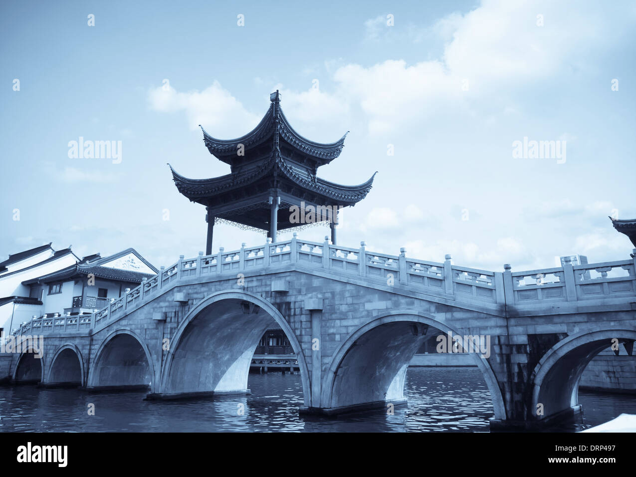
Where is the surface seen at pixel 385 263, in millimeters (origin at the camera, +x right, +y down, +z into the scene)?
(1982, 727, 14047)

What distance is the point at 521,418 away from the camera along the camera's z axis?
36.0ft

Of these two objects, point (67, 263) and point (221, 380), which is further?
point (67, 263)

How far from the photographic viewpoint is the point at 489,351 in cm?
1160

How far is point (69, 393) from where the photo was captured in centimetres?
2292

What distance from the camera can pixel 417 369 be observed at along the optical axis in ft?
134

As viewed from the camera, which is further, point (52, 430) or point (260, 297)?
point (260, 297)

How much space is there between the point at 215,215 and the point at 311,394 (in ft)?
33.9

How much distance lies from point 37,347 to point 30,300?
333 inches

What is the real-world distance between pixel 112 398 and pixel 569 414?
695 inches

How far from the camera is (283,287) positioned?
15.7 m

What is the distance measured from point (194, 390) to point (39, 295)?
22.4m

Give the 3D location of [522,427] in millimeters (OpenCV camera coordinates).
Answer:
(4632, 4276, 10814)

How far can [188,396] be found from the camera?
65.2 feet

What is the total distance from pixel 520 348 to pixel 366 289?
4.46 m

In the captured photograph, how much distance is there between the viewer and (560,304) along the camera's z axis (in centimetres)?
1083

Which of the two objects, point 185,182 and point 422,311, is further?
point 185,182

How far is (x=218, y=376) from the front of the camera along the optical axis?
70.8ft

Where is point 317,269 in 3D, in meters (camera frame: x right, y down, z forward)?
(-0.03, 1.00, 15.27)

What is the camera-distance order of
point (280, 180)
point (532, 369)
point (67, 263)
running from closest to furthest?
1. point (532, 369)
2. point (280, 180)
3. point (67, 263)

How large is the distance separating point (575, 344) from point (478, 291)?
8.01ft

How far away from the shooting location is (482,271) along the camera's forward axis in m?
12.2

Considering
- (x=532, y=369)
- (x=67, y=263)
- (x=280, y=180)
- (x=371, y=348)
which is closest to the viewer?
(x=532, y=369)
